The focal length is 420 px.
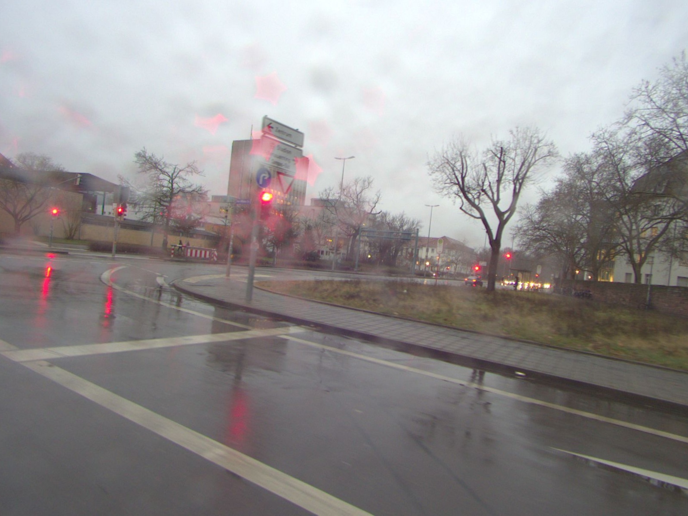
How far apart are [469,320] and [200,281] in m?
10.7

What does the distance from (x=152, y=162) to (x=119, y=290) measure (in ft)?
149

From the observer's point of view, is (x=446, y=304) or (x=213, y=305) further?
(x=446, y=304)

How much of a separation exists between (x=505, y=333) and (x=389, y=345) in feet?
12.3

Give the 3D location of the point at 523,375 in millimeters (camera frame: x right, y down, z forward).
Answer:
(3226, 2028, 7570)

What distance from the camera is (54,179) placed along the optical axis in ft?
132

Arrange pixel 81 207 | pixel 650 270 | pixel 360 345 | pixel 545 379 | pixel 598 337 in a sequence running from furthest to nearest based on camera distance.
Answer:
pixel 650 270 → pixel 81 207 → pixel 598 337 → pixel 360 345 → pixel 545 379

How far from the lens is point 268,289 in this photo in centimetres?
1553

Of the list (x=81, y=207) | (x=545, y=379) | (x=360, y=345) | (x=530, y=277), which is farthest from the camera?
(x=530, y=277)

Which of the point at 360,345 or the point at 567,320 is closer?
the point at 360,345

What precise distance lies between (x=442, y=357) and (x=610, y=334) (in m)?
6.32

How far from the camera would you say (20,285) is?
10.7 m

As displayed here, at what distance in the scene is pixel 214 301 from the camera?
40.2 ft

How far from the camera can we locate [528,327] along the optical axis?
11.8 metres

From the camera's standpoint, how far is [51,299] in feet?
30.2

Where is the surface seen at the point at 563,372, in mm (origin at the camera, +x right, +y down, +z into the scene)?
(4020, 2010, 7682)

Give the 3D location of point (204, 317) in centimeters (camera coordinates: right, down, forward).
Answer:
(-316, 130, 958)

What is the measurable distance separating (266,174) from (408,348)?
6.74 m

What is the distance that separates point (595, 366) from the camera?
8587mm

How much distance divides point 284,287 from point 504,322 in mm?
8388

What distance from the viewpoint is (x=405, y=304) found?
1404 cm

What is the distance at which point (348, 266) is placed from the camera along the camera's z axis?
73286 mm

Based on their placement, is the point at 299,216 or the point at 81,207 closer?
the point at 299,216
